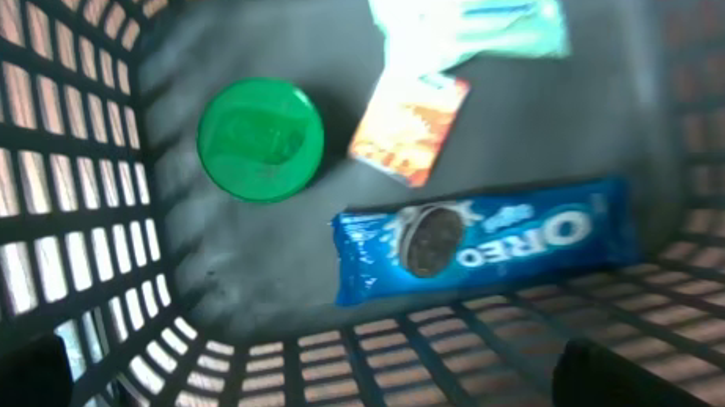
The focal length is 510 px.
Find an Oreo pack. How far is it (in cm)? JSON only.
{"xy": [478, 238], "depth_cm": 33.2}
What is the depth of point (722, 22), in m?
0.307
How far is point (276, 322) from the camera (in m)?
0.342
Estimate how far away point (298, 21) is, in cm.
35.0
